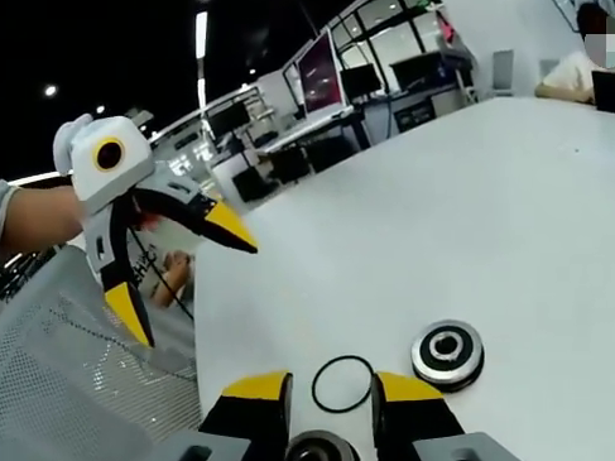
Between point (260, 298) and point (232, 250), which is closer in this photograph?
point (260, 298)

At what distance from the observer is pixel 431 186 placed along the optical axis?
0.338 meters

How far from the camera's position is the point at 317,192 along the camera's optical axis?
50.5 cm

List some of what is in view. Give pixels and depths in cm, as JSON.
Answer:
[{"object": "strip lamp", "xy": [201, 34], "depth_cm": 219.0}]

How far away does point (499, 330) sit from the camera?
13.0cm

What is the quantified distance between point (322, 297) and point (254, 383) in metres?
0.151

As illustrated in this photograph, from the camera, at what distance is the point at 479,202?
25.7cm

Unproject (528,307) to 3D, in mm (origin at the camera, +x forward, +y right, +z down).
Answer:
(129, 148, 51)

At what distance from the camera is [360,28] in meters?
3.065

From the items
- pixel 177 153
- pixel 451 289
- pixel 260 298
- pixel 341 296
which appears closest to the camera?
pixel 451 289

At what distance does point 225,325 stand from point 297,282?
91mm

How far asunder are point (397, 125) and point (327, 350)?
196.9 centimetres

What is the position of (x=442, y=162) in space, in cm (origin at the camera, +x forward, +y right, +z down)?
(39.7, 22.4, -11.7)

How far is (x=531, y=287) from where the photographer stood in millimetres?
140

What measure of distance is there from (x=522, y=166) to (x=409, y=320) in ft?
0.990

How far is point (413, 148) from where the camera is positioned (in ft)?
1.718

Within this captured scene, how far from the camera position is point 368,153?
617mm

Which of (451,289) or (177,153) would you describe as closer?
(451,289)
